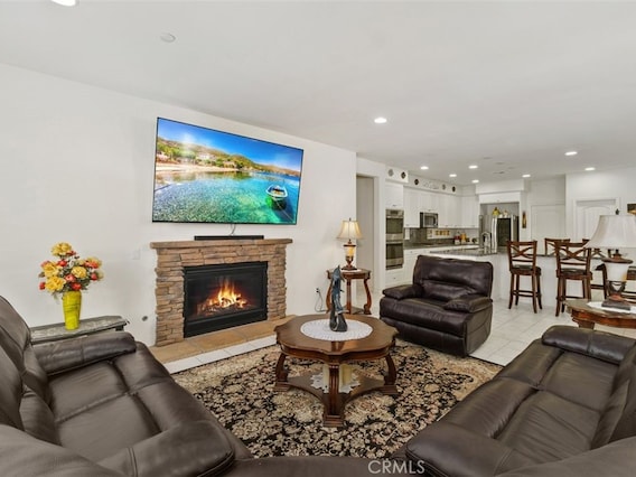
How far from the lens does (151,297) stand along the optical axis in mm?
3424

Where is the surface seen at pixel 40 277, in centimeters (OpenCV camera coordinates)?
(-229, 32, 275)

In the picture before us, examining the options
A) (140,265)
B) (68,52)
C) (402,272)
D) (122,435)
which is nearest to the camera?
(122,435)

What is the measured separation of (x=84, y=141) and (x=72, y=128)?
0.13 meters

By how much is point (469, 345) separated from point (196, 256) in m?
3.03

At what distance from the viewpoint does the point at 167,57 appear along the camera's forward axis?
8.16 feet

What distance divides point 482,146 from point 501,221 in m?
4.50

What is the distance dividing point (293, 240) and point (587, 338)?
11.1 feet

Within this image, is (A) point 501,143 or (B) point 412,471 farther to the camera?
(A) point 501,143

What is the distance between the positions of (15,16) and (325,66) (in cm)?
199

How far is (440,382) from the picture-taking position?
258 centimetres

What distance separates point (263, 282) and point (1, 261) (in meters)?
2.46

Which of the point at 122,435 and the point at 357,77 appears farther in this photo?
the point at 357,77

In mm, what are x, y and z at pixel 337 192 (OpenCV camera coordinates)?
(321, -738, 5049)

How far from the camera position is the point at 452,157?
5.49 meters

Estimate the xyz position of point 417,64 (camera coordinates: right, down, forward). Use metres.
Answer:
(0.77, -1.35, 2.44)

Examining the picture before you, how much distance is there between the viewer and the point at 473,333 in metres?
3.09

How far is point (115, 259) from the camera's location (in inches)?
126

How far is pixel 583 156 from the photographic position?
5.22 meters

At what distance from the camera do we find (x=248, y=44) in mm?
2257

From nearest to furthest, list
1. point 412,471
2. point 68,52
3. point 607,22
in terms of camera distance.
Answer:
point 412,471 → point 607,22 → point 68,52

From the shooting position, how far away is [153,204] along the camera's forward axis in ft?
11.0

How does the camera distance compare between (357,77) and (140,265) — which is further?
(140,265)
